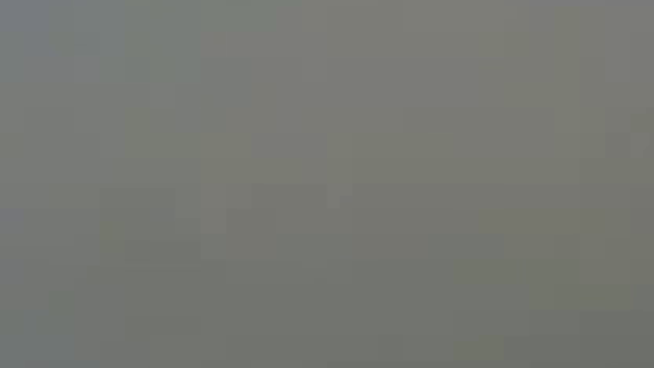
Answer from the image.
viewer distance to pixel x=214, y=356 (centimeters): 3
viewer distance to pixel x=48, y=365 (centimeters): 3
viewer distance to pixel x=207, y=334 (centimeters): 3
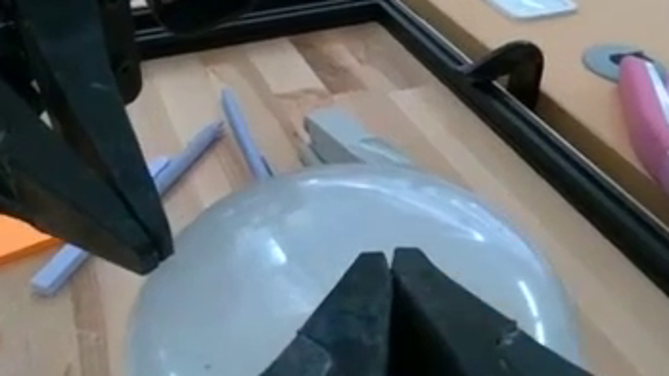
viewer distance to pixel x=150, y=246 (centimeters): 13
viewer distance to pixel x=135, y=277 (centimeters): 36
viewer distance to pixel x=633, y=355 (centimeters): 33
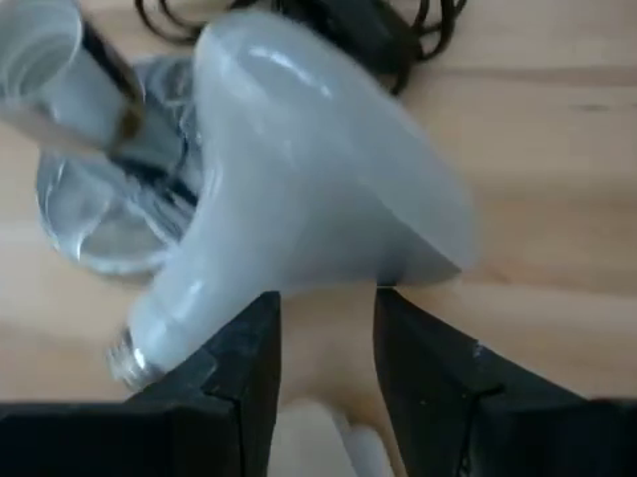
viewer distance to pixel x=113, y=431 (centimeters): 3
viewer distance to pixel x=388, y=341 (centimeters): 10
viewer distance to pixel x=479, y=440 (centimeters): 6
